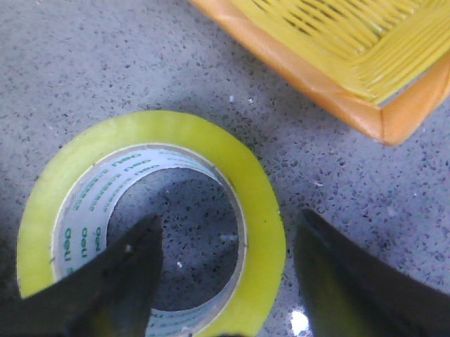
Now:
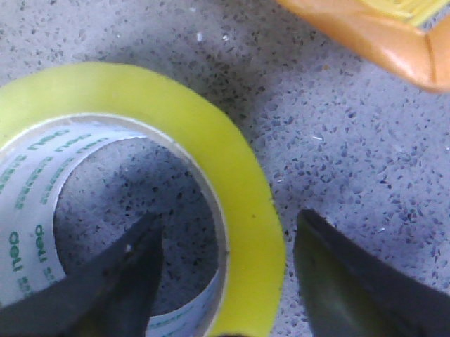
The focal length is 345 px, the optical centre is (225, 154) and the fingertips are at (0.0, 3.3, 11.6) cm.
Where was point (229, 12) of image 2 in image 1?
[254, 83]
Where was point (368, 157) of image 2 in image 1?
[353, 196]
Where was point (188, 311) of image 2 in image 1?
[201, 308]
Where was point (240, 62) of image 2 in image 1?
[260, 118]
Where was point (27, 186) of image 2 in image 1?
[100, 194]
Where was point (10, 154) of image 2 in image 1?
[101, 166]
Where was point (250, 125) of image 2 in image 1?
[265, 165]
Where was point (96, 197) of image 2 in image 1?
[142, 211]
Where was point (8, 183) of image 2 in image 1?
[91, 189]
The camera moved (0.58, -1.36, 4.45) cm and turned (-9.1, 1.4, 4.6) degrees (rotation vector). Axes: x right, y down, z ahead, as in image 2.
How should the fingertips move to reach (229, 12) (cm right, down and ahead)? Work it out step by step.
Same point in image 1: (254, 83)
Lens distortion: small, but the parallax is too slight for a reliable depth
Depth ≈ 14.3 cm
Right of the camera = (x − centre x) × depth / focal length = (229 − 225) × 14.3 / 345 = 0.2 cm
Down from the camera = (y − centre y) × depth / focal length = (12 − 154) × 14.3 / 345 = -5.9 cm
Offset = (right, down, depth) − fingertips = (0.2, -5.9, 14.3) − (0.0, 3.3, 11.6) = (0.2, -9.2, 2.7) cm
Between the fingers? no
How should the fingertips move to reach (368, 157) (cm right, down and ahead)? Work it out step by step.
Same point in image 1: (353, 196)
Lens distortion: small
Corrected for the turn = (353, 196) rotated by (9.1, -1.4, -4.6) degrees = (344, 131)
Shift in y = 131 − 157 = -26 px
Pixels from centre = 131 − 154 = -23 px
Depth = (focal length × move down − pixels from centre × move ahead) / shift = (345 × (-1.36) − (-23) × 4.45) / (-26) = (-469.2 − (-102.35)) / (-26) = -366.85 / (-26) = 14.1 cm
Right of the camera = (x − centre x) × depth / focal length = (368 − 225) × 14.1 / 345 = 5.8 cm
Down from the camera = (y − centre y) × depth / focal length = (157 − 154) × 14.1 / 345 = 0.1 cm
Offset = (right, down, depth) − fingertips = (5.8, 0.1, 14.1) − (0.0, 3.3, 11.6) = (5.8, -3.2, 2.5) cm
Between the fingers? no
